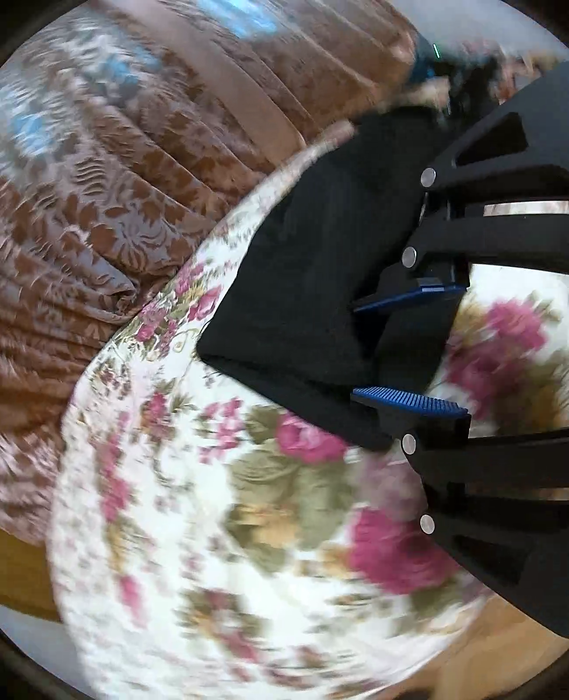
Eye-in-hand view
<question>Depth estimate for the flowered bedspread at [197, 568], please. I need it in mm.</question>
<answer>134 millimetres</answer>
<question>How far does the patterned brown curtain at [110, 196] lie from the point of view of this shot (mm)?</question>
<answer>340 millimetres</answer>
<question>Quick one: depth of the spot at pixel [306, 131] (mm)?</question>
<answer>606 millimetres</answer>
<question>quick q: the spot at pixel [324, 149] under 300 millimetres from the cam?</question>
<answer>no</answer>
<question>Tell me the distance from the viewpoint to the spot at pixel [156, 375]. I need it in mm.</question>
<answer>321 millimetres</answer>
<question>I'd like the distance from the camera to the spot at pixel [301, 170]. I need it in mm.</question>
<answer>470 millimetres</answer>
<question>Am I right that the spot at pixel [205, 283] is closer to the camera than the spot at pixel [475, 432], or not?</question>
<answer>no</answer>
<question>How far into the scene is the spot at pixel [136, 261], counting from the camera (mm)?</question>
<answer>435 millimetres</answer>
